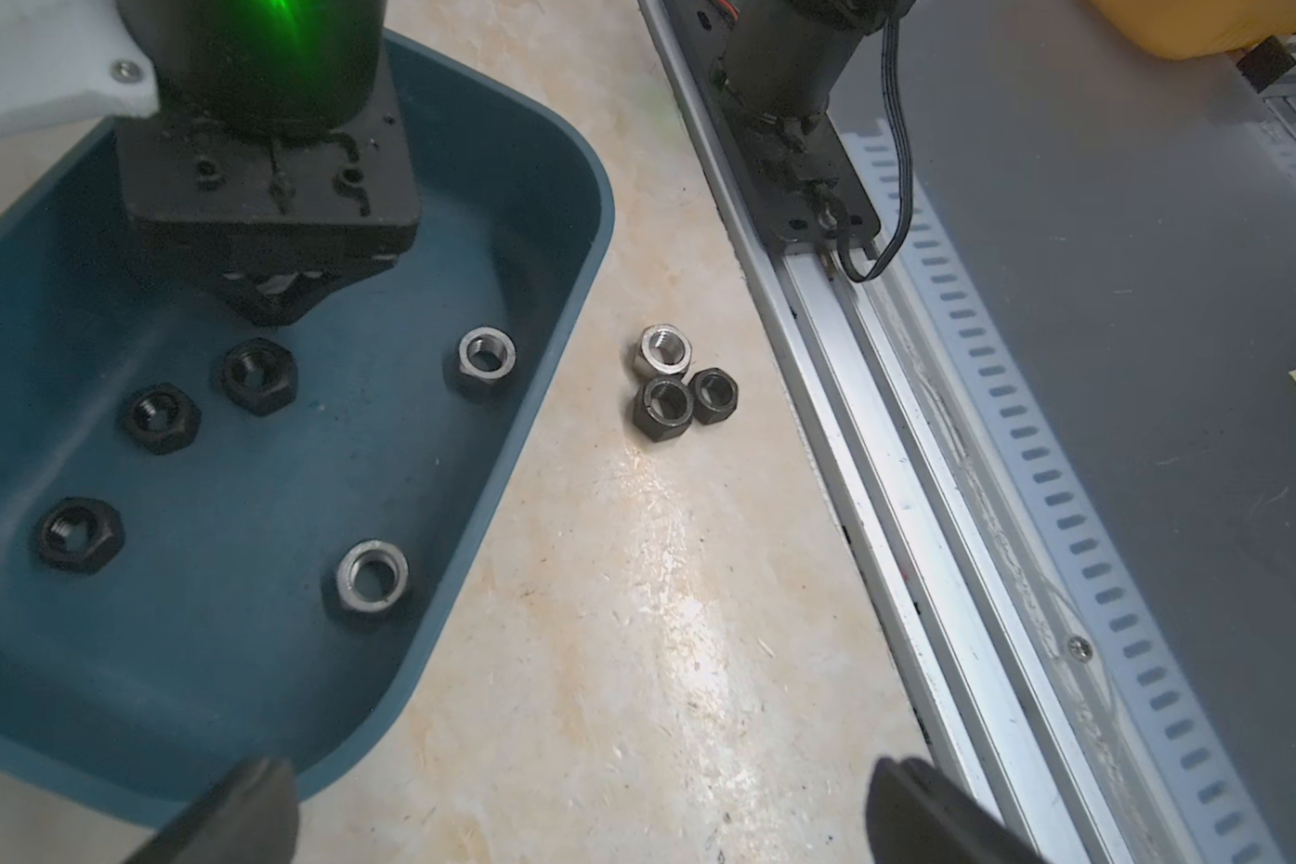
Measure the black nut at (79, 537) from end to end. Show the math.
Actual size ≈ 2.3 cm
Endpoints: (79, 498), (79, 572)
Size in pixels = 572 - 498 = 74 px
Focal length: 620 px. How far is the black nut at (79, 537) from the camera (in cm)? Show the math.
Distance = focal length · actual size / size in pixels = 620 · 2.3 / 74 = 19.3 cm
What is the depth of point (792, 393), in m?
0.297
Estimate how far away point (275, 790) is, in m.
0.087
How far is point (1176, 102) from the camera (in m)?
0.464
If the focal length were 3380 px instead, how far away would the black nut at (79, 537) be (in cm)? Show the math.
Distance = focal length · actual size / size in pixels = 3380 · 2.3 / 74 = 105.1 cm
